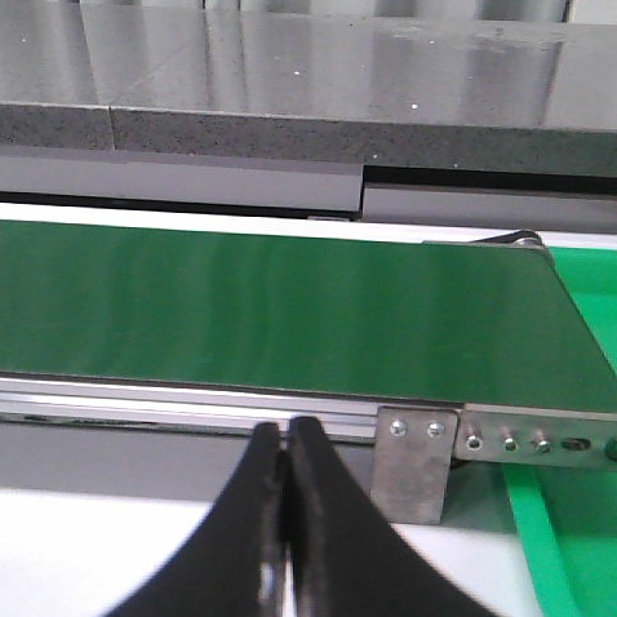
**Someone wants to drag the metal bracket to the green tray near (609, 538). Do they drag it right or left in the picture?
A: left
B: right**
B

**Which way, up or down in the image, would the metal bracket have to slide to end up at the green tray near (609, 538)?
A: up
B: down**
B

**Hey, quick question: would the metal bracket be too wide for the gripper if the fingers open to 1 cm?
A: No
B: Yes**
B

